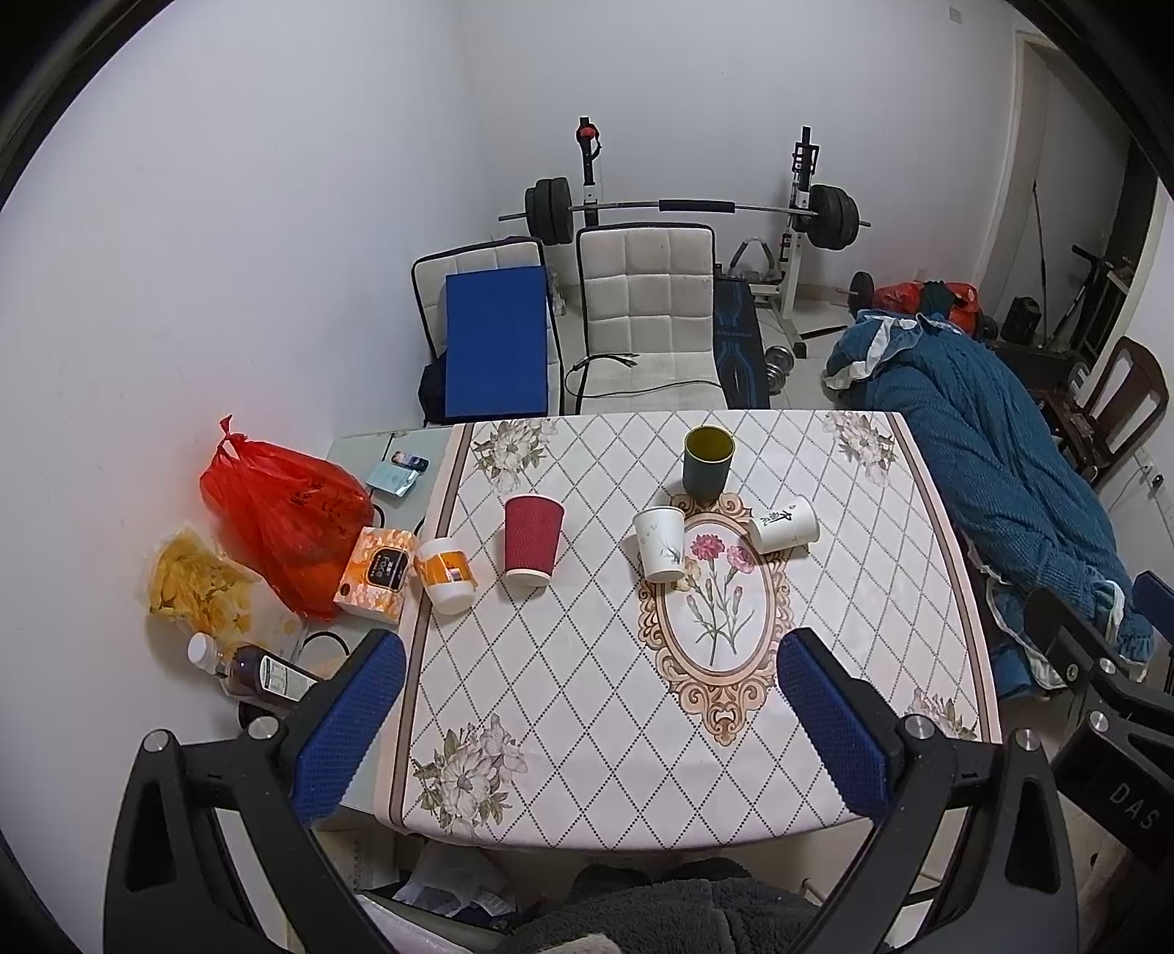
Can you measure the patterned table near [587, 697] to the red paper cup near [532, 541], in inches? I get 8.9 inches.
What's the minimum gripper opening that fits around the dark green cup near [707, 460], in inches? Somewhere near 2.7 inches.
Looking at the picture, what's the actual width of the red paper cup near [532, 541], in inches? roughly 3.0 inches
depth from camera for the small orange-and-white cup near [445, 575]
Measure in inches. Depth: 23.6 inches.
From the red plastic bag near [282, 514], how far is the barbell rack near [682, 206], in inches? I'd say 77.4 inches.
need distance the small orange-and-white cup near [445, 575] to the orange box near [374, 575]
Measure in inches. Roughly 5.1 inches in a straight line.
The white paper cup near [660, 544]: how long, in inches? Roughly 4.3 inches at its longest.
